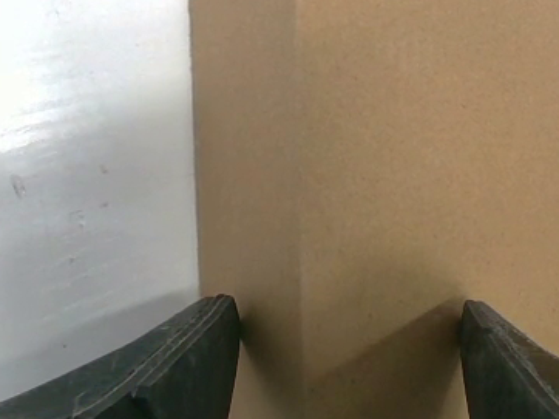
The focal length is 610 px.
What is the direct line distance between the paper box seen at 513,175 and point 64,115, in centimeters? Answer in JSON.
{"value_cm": 11.6}
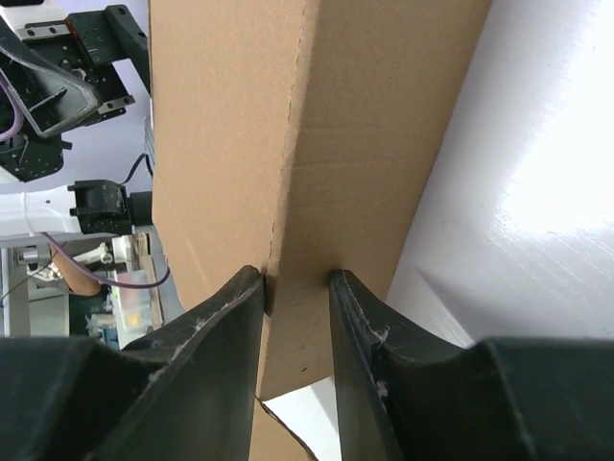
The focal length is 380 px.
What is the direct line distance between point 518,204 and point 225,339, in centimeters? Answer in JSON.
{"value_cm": 9.5}
